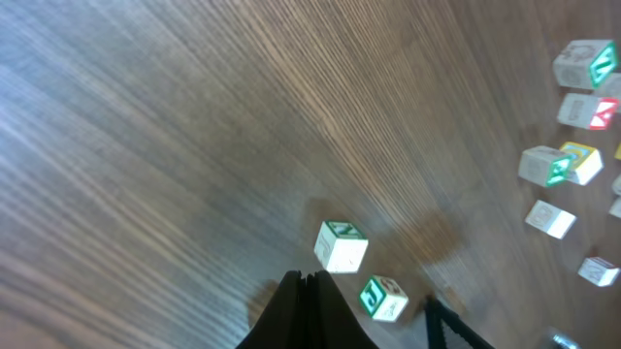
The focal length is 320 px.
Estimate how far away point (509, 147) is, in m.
0.309
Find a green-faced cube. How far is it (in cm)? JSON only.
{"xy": [546, 161], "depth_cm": 29.8}
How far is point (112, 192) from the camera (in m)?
0.196
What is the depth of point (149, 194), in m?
0.204
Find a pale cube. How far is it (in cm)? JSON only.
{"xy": [548, 218], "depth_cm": 34.6}
